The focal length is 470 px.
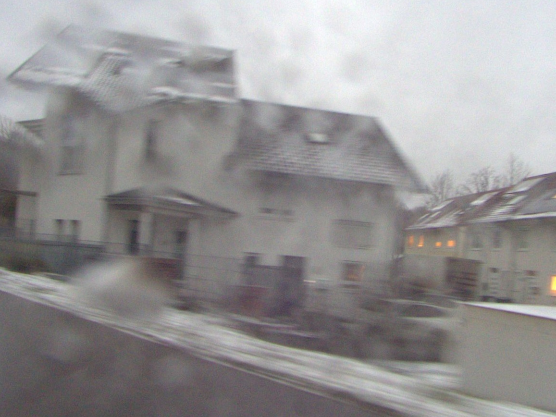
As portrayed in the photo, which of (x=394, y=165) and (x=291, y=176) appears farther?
(x=394, y=165)

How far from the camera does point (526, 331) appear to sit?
25.4 ft

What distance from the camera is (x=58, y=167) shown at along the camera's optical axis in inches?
742

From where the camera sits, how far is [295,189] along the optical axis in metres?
19.4

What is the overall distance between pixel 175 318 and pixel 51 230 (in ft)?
42.7

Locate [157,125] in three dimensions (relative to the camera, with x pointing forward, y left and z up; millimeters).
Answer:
(18519, 4571, 3003)

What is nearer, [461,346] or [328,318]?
[328,318]

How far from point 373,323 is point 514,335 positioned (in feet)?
10.7

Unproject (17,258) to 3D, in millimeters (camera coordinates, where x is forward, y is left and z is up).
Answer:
(12180, 6626, -1242)

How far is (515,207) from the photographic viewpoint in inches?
1323

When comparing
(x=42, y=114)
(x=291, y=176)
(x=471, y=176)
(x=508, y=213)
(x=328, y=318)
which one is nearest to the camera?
(x=328, y=318)

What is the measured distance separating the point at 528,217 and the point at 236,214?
20879 mm

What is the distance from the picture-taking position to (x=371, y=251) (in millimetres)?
19633

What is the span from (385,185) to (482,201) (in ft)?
106

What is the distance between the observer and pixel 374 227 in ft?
64.8

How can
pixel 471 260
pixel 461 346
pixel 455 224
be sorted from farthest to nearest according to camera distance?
1. pixel 455 224
2. pixel 471 260
3. pixel 461 346

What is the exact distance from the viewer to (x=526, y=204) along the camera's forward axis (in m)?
33.1

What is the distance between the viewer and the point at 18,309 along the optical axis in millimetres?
7295

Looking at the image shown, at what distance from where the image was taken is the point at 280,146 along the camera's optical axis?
20.6 meters

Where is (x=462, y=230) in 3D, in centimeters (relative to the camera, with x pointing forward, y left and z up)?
(3795, -1488, -172)

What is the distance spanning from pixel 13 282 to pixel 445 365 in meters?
11.8

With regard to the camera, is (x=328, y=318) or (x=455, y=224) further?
(x=455, y=224)

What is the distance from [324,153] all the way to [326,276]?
5.09 m
